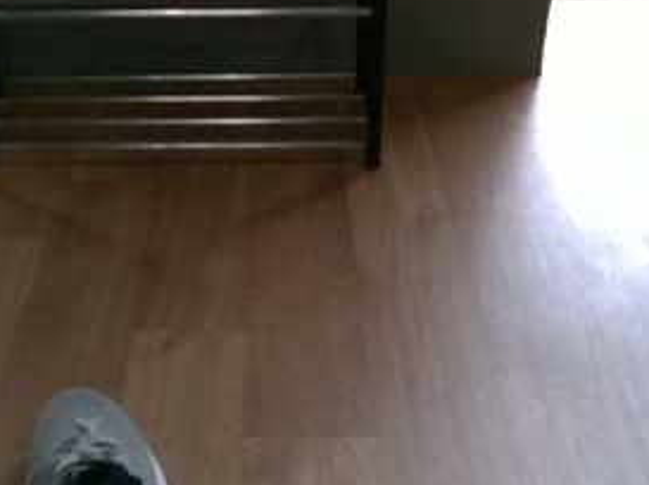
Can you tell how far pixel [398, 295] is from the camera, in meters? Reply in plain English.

Roughly 0.91 metres from the viewpoint.

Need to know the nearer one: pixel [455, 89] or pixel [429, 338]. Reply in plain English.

Closer: pixel [429, 338]

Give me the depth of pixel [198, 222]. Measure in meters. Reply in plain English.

Estimated at 1.01 metres.

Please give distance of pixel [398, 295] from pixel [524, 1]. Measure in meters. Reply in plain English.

Close to 0.52 metres.

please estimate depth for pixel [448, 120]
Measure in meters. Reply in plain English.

Depth: 1.21 metres.

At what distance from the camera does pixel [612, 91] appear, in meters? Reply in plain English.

Maybe 1.27 metres.

